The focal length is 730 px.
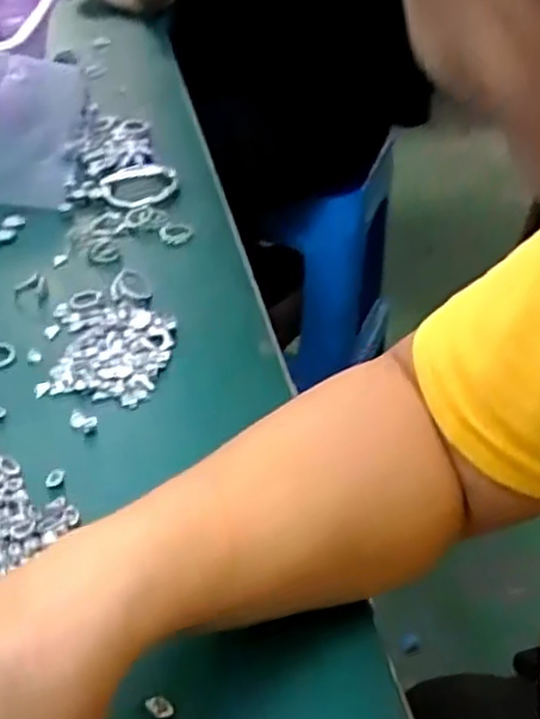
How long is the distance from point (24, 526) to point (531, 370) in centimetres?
22.2

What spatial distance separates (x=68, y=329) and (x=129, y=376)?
0.066 m

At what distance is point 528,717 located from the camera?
375 millimetres

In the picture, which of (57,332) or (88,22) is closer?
(57,332)

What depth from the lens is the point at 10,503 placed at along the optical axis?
338mm

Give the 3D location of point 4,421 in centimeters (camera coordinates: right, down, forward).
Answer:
(-15.0, 3.4, 39.7)

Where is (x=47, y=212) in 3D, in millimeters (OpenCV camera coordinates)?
(-171, -108, 570)

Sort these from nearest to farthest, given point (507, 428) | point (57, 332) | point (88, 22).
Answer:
1. point (507, 428)
2. point (57, 332)
3. point (88, 22)

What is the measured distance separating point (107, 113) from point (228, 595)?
1.797 ft

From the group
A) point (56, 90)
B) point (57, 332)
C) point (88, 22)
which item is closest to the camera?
point (57, 332)

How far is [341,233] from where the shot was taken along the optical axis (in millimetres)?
1164

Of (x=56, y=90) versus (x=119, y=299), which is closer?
(x=119, y=299)

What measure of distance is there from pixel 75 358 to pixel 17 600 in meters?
0.244

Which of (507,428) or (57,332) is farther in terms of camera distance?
(57,332)

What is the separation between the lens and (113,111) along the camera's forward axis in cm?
69.2

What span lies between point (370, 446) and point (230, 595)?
85 millimetres

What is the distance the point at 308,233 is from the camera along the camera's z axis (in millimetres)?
1137

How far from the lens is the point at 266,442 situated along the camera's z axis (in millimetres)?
299

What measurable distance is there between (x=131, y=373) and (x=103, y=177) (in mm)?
238

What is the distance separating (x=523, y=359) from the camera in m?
0.281

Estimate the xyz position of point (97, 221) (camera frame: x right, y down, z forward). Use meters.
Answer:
(-0.130, -0.098, 0.557)

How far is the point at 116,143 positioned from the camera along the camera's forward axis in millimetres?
642

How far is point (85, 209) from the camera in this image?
568 mm
